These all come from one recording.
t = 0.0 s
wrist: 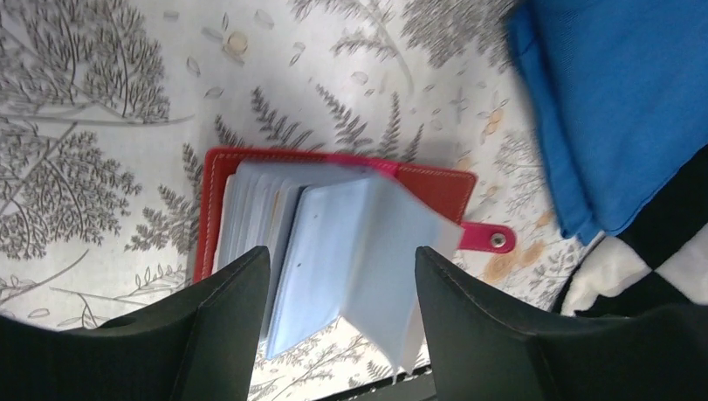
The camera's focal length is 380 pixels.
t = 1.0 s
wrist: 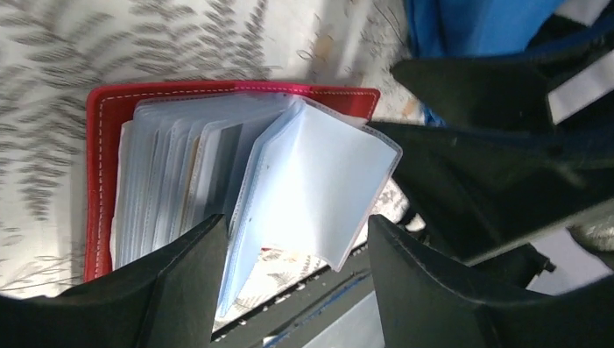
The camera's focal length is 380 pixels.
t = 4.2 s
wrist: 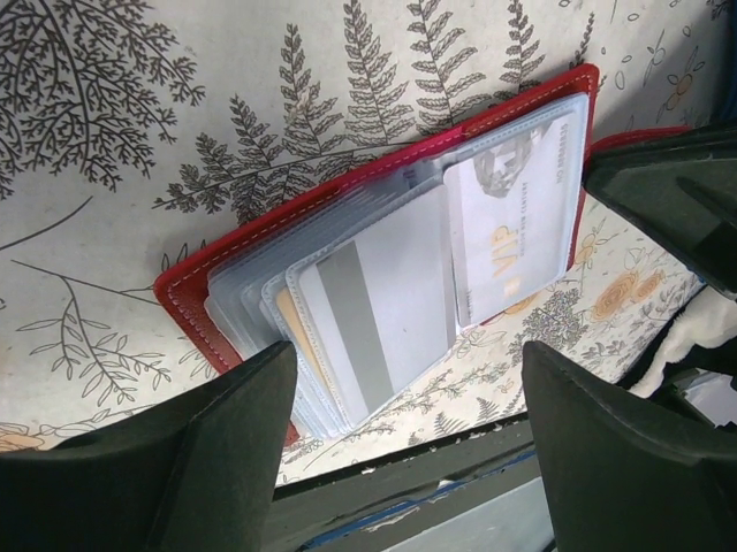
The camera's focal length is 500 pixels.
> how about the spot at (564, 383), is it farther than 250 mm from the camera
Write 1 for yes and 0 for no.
0
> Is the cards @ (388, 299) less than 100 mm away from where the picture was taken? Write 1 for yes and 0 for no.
0
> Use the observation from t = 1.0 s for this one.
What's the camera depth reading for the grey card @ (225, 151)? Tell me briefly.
134 mm, roughly.
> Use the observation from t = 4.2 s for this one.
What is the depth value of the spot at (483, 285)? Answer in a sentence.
It's about 199 mm away.
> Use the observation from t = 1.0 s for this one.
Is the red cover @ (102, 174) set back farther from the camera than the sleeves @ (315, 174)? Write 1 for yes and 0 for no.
0
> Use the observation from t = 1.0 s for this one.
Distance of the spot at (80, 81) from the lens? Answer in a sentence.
I'd estimate 113 mm.
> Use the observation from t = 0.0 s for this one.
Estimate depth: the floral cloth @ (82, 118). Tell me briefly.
132 mm.
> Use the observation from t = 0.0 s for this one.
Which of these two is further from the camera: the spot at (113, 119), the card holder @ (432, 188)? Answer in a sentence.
It would be the card holder @ (432, 188).
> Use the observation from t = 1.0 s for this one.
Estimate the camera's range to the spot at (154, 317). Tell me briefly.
Maybe 75 mm.
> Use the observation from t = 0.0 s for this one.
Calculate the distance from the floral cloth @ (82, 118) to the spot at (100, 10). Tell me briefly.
Roughly 37 mm.
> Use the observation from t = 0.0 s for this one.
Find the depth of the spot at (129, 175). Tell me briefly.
Estimated at 149 mm.
